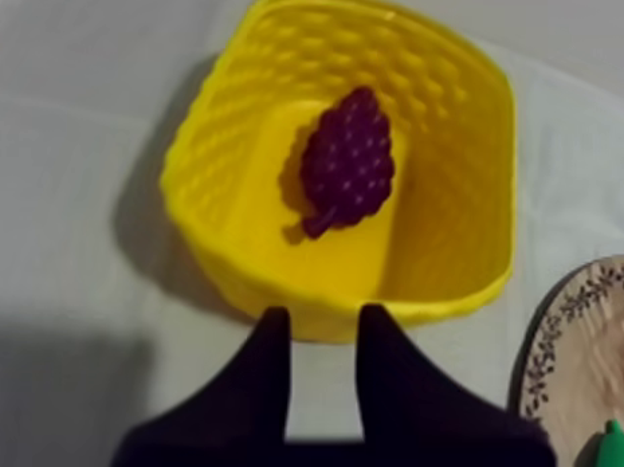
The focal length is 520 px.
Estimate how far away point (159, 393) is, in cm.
30.4
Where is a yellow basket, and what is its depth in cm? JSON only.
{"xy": [238, 204], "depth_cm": 37.3}
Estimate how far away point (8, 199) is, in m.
0.341
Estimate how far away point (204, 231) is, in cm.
24.0
